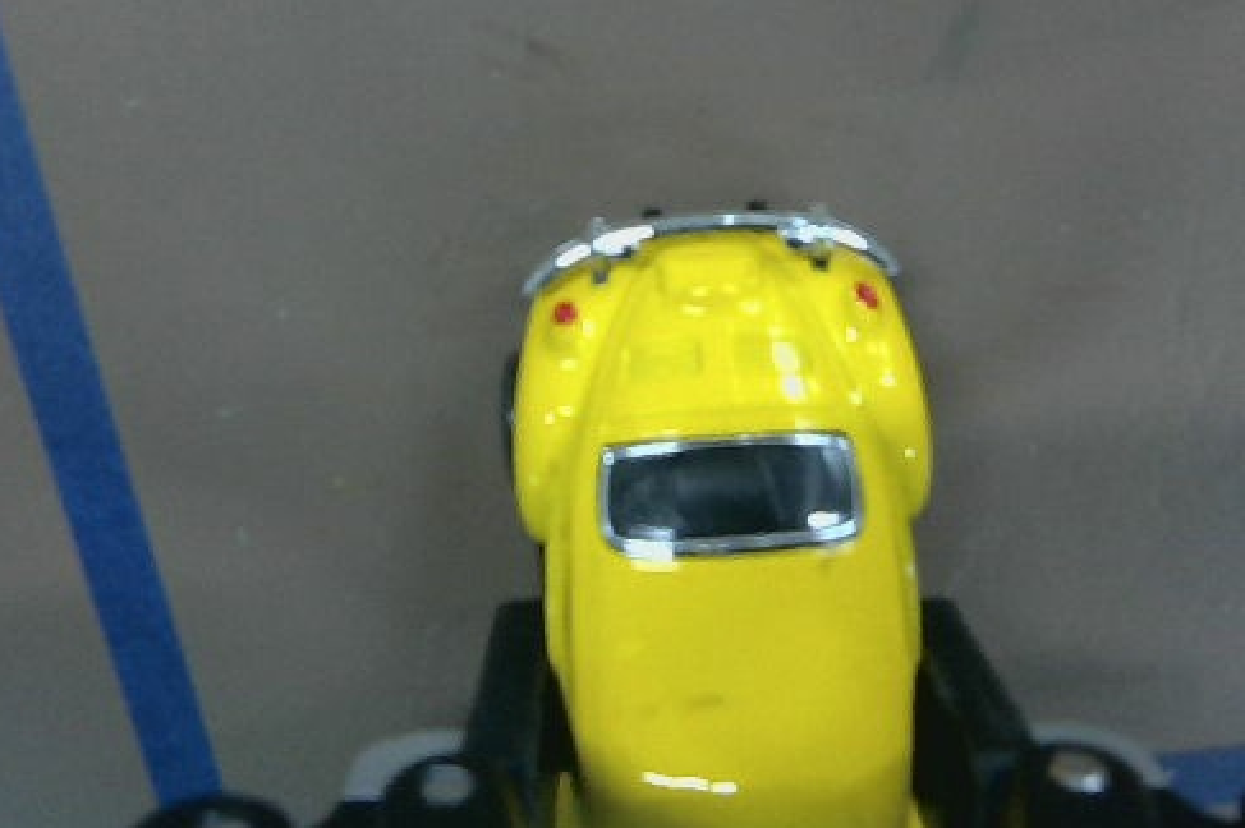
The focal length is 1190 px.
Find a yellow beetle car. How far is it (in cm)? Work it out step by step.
Pixel: (719, 407)
Opposite edges: (530, 531), (908, 531)
Size in pixels = 908 - 530 = 378 px
Physical size ≈ 4.1 cm
Distance from the camera = focal length × physical size / size in pixels = 1190 × 4.1 / 378 = 12.9 cm
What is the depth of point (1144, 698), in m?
0.163
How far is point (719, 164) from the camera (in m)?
0.142
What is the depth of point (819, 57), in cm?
13.8
